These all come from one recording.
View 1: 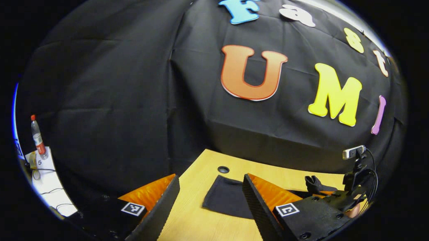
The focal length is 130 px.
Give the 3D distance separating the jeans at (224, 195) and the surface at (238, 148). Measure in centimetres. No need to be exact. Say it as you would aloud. Thirty-two centimetres
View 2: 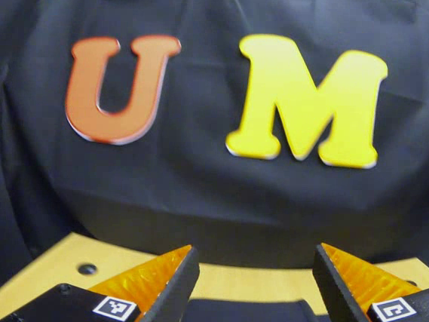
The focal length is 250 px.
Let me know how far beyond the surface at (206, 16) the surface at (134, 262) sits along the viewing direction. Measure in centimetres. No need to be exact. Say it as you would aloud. Twelve centimetres
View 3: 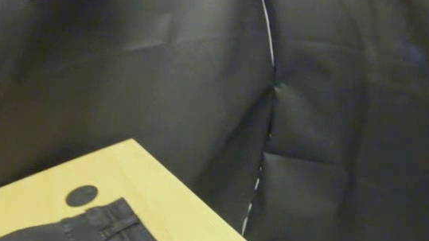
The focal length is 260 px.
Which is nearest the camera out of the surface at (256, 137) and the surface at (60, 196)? The surface at (60, 196)
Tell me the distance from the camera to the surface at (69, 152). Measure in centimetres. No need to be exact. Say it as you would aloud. Forty-four centimetres
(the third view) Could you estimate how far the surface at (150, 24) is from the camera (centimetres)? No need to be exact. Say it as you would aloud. Forty-seven centimetres
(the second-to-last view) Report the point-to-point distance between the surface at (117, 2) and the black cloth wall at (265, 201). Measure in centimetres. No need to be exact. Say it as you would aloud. Sixty-seven centimetres
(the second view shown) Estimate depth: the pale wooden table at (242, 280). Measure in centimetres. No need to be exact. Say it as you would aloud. Fifty-one centimetres
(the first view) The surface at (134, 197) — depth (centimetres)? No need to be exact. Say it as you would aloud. Eight centimetres
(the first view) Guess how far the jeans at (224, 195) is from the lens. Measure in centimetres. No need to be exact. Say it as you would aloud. Thirty-six centimetres
